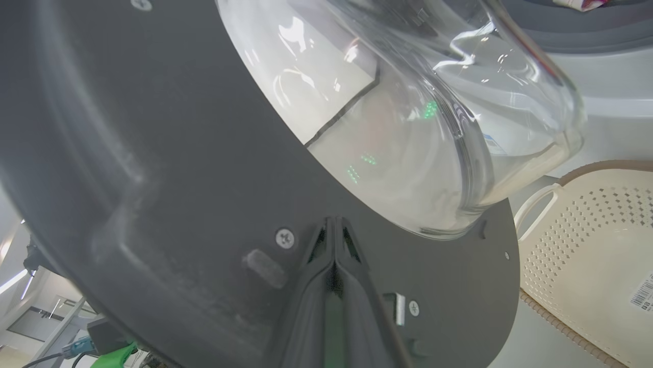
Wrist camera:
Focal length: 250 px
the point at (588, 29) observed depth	10.2 in
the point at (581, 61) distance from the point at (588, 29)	1.4 in
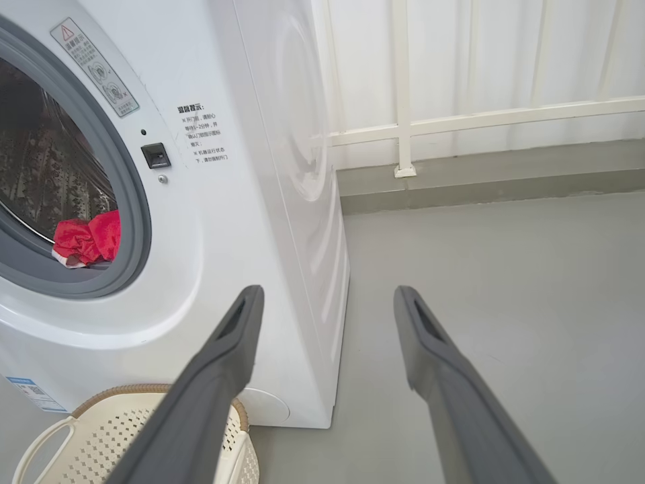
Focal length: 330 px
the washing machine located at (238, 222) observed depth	12.6 in
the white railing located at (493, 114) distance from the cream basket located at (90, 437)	54.2 in
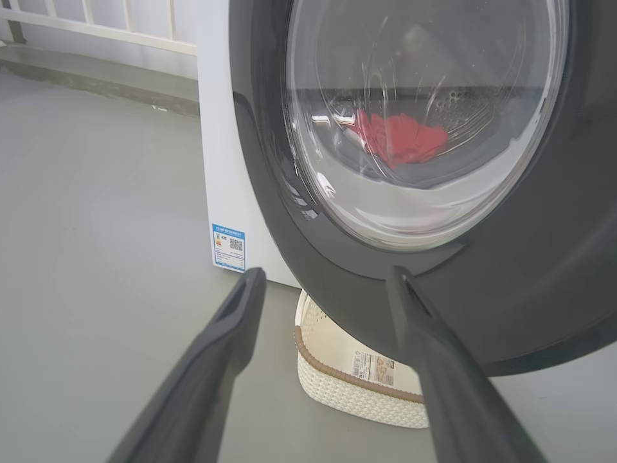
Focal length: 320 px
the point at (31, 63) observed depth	56.5 in
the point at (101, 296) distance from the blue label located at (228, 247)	10.7 in
